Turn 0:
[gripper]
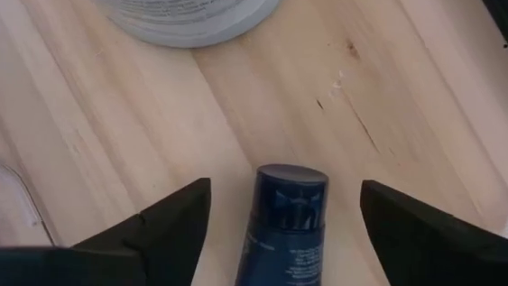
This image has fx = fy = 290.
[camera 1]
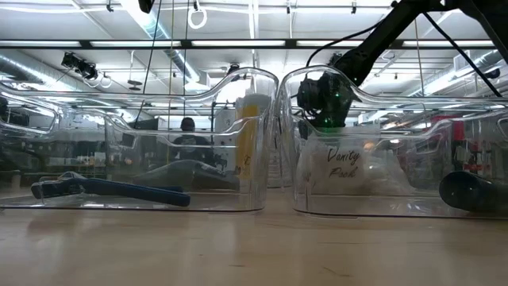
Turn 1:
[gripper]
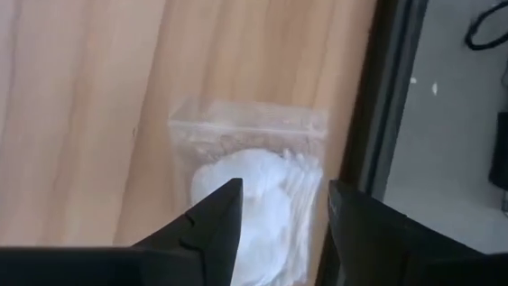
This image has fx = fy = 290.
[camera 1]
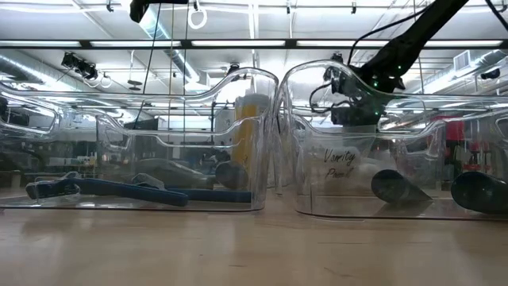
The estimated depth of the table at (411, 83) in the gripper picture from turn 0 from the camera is 129 millimetres.
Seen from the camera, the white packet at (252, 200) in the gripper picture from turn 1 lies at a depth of 166 millimetres.
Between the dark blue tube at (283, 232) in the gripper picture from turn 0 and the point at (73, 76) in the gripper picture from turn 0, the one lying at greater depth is the point at (73, 76) in the gripper picture from turn 0.
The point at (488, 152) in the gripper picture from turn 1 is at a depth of 1742 millimetres.
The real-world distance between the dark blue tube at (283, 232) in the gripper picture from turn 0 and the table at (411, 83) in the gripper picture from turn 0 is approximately 88 millimetres.
